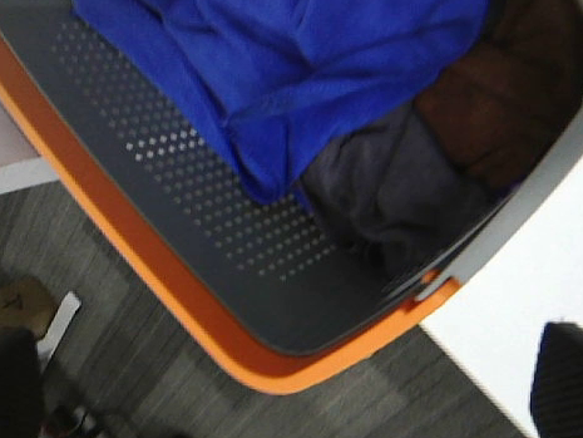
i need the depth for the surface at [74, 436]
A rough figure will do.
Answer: Approximately 192 centimetres.
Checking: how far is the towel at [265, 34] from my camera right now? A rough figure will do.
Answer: Approximately 41 centimetres.
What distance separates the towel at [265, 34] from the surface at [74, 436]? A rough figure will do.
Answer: Approximately 182 centimetres.
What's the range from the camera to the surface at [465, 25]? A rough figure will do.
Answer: Approximately 38 centimetres.
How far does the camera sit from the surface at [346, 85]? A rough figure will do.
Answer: Approximately 36 centimetres.
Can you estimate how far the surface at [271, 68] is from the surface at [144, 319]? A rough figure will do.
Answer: Approximately 129 centimetres.
